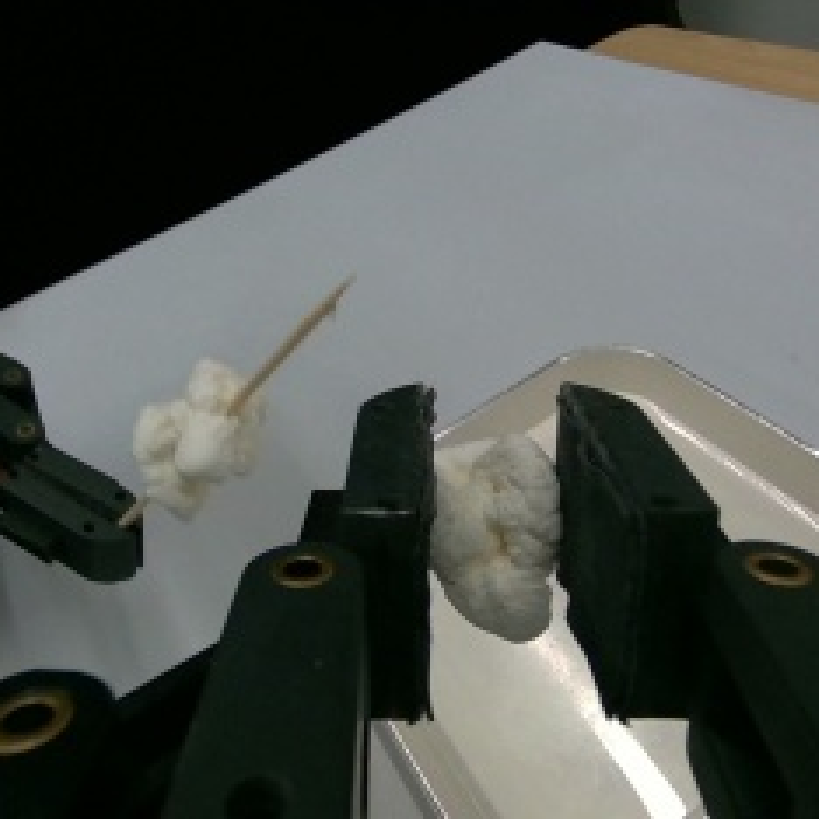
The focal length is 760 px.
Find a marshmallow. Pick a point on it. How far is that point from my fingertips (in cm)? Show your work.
Where the fingertips would meet: at (485, 456), depth ≈ 11.2 cm
Marshmallow: at (498, 537), depth ≈ 9.4 cm
Ahead = object depth - fingertip depth = 9.4 - 11.2 = -1.8 cm
Right of the fingertips ≈ 0.0 cm
Down from the fingertips ≈ 0.9 cm
Straight-line distance = √(ahead² + right² + down²) = √((-1.8)² + 0.0² + 0.9²) = 2.0 cm
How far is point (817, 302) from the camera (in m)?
0.31
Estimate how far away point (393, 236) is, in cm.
44.2
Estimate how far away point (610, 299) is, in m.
0.35
